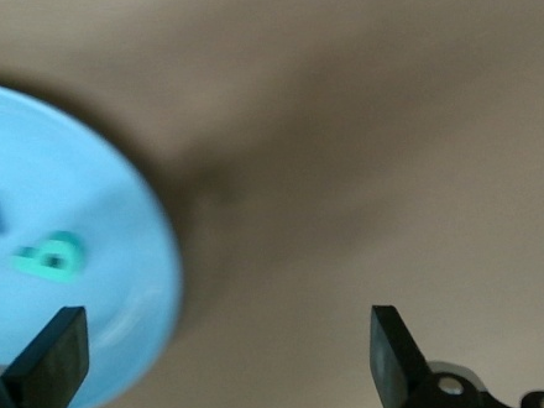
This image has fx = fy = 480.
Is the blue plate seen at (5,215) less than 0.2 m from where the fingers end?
yep

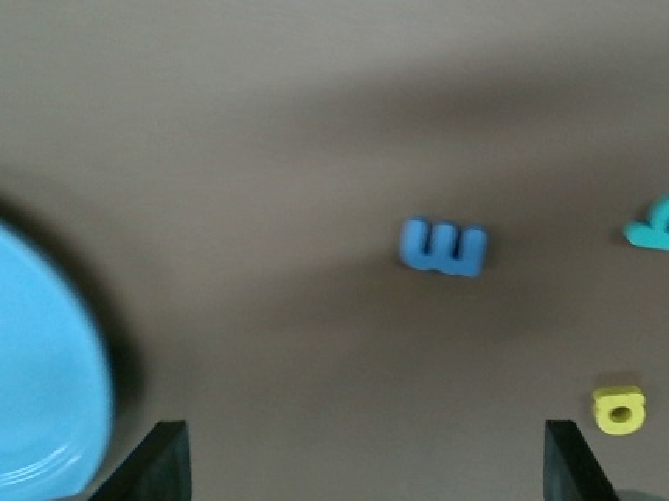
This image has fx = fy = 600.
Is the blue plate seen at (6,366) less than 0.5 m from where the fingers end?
yep

